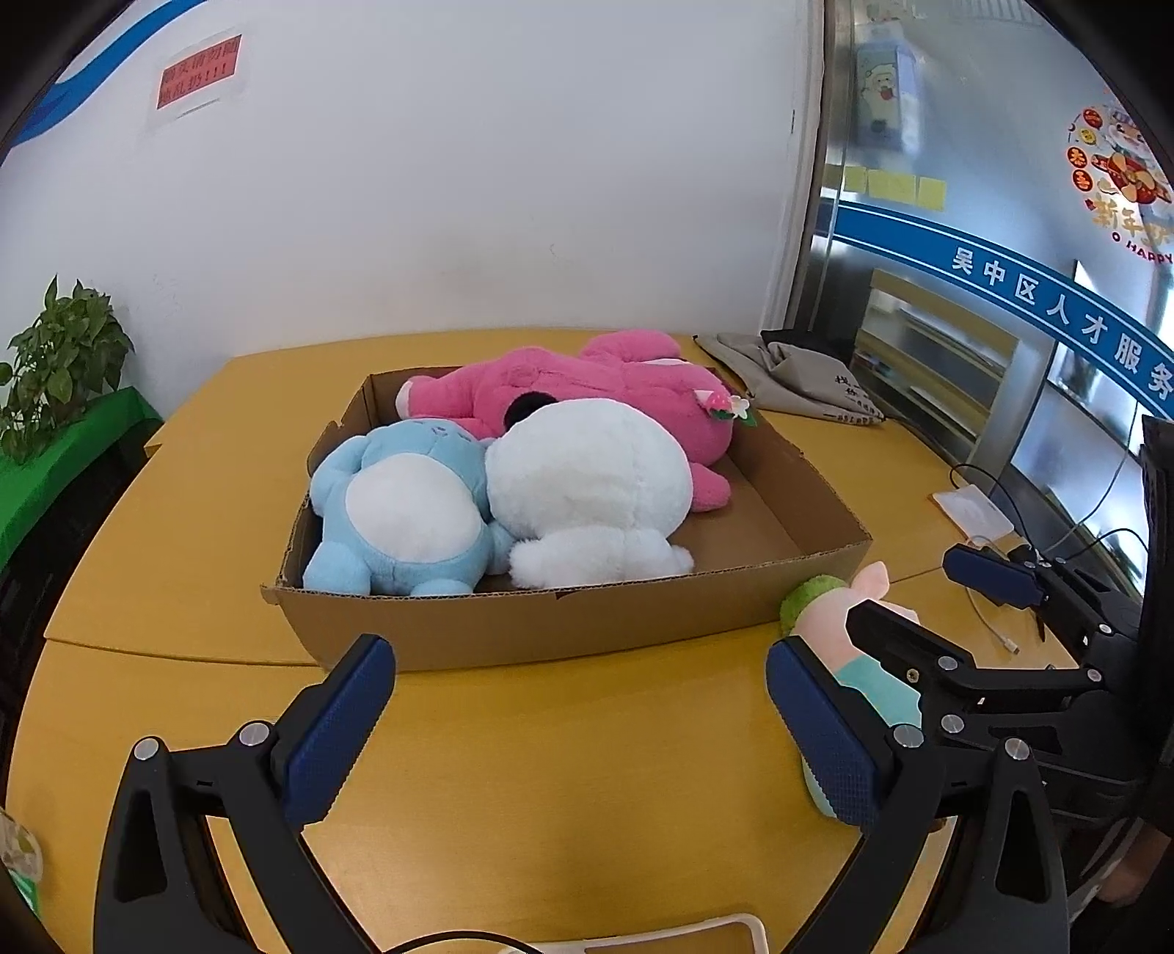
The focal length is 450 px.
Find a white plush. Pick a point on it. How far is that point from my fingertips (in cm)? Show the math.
Where the fingertips would meet: at (579, 622), depth ≈ 13.1 cm
White plush: at (588, 485), depth ≈ 29.9 cm
Forward = object depth − fingertip depth = 29.9 − 13.1 = 16.8 cm
Right of the fingertips ≈ 0.6 cm
Down from the fingertips ≈ -4.8 cm
Total distance = √(forward² + right² + down²) = √(16.8² + 0.6² + (-4.8)²) = 17.5 cm
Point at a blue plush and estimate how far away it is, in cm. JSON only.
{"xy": [397, 514], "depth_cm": 27.8}
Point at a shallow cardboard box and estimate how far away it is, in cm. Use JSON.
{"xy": [514, 624], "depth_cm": 26.7}
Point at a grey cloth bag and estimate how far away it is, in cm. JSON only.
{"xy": [800, 375], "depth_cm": 72.4}
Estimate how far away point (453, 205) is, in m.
0.732
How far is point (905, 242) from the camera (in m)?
0.656
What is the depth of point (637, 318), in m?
0.977
